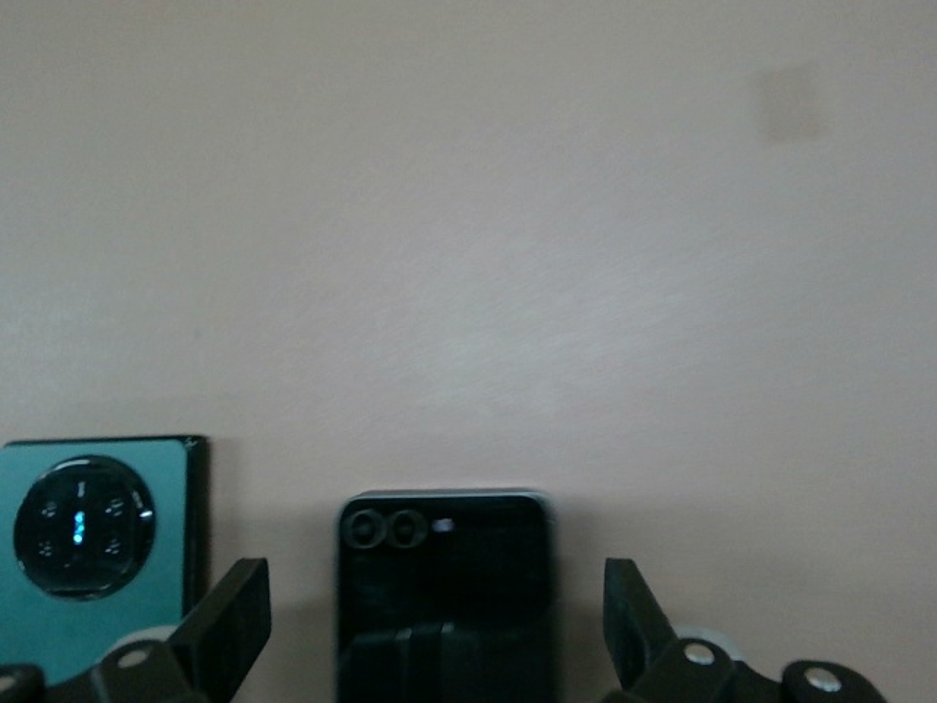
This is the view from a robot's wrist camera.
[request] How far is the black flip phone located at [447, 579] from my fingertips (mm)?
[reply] Around 17 mm.
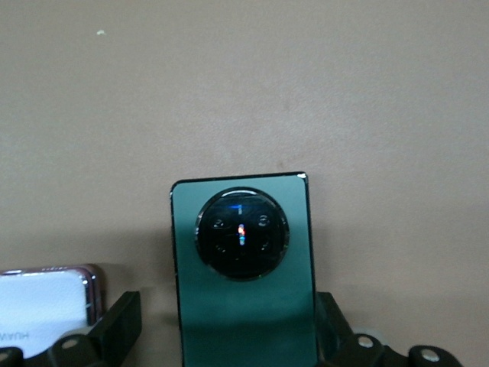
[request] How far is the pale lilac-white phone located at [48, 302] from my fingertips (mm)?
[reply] Around 88 mm.
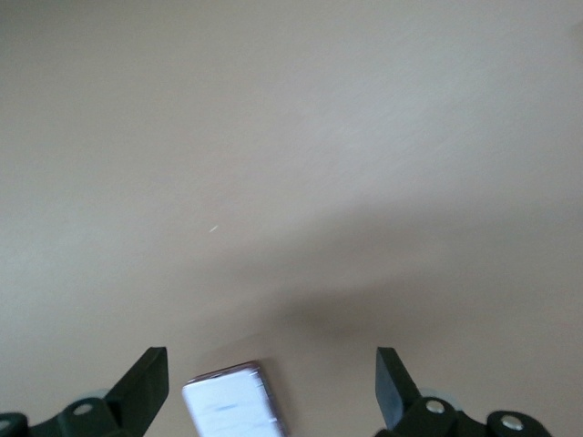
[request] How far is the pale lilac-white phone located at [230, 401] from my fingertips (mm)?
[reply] Around 181 mm.
